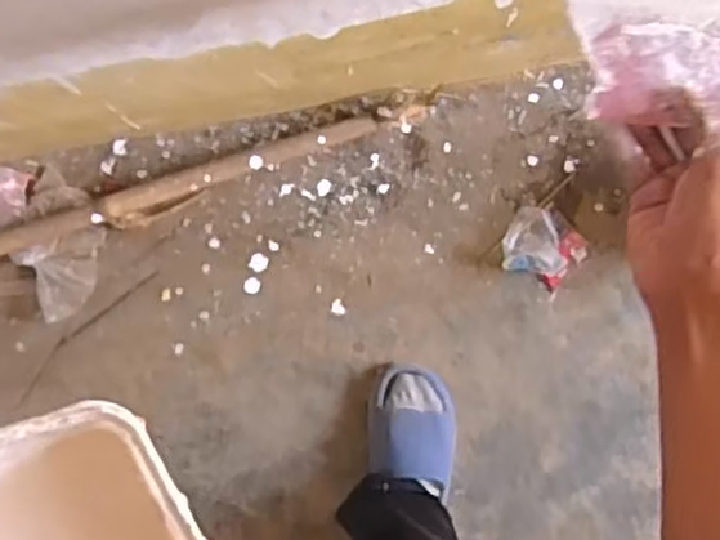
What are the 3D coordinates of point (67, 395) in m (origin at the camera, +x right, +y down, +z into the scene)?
(-0.408, 0.175, 1.346)

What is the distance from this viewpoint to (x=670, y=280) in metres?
0.506

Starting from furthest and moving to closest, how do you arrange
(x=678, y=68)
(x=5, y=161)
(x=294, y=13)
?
(x=5, y=161) > (x=294, y=13) > (x=678, y=68)

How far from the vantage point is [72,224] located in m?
1.307

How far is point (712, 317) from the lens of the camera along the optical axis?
48.8cm

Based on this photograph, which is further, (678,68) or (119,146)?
(119,146)

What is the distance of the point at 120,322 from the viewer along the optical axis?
1.339 metres

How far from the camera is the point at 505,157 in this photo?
1314mm

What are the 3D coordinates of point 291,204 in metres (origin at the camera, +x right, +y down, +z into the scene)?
(-0.095, -0.093, 1.311)

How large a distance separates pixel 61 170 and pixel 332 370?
0.466 meters

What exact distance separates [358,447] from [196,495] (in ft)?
0.801

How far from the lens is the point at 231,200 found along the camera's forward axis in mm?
1311

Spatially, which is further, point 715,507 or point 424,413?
point 424,413

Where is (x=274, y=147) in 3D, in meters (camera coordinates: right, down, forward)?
(-0.118, -0.172, 1.304)

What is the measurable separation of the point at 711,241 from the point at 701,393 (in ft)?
0.276

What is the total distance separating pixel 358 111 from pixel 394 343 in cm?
33.5

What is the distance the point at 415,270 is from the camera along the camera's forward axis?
52.16 inches

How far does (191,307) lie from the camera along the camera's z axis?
52.27 inches

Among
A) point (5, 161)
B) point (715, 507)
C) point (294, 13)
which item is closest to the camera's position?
point (715, 507)

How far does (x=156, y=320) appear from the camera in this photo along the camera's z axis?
4.391ft

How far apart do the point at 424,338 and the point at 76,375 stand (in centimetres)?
49.0

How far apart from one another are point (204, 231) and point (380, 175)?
0.259m

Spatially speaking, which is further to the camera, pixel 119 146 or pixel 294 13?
pixel 119 146
